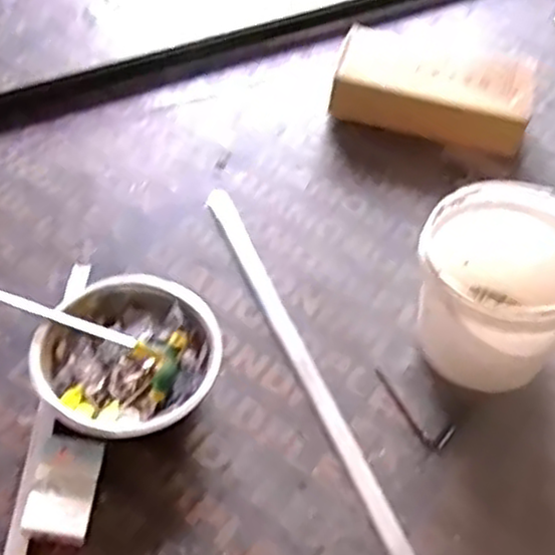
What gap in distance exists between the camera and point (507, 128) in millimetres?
989

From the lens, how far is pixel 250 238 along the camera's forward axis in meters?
0.90

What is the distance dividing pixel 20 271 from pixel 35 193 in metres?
0.12

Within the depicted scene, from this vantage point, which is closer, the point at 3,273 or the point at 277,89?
the point at 3,273

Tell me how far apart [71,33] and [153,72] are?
0.587 ft

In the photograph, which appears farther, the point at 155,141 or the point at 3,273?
the point at 155,141

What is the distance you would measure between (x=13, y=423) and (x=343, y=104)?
0.58 m

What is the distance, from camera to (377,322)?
0.84 m

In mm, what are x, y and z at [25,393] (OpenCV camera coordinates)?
(-255, 118, 754)

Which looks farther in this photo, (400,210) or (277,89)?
(277,89)

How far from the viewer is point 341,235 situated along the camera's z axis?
0.93 meters

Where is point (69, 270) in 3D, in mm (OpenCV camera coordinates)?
(-241, -8, 866)

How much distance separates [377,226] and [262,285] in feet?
0.58

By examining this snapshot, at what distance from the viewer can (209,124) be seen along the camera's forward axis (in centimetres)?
102.9

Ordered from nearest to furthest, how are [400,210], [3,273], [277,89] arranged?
[3,273] → [400,210] → [277,89]

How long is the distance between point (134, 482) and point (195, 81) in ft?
2.02

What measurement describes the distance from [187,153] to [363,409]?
42.5cm

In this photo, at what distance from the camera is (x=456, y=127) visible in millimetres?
998

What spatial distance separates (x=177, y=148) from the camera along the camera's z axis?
99.4 centimetres

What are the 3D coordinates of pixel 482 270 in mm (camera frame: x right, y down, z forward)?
(223, -8, 840)

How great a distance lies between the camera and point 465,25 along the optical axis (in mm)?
1180

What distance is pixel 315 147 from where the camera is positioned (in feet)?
3.31

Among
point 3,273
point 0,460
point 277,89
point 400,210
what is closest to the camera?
point 0,460
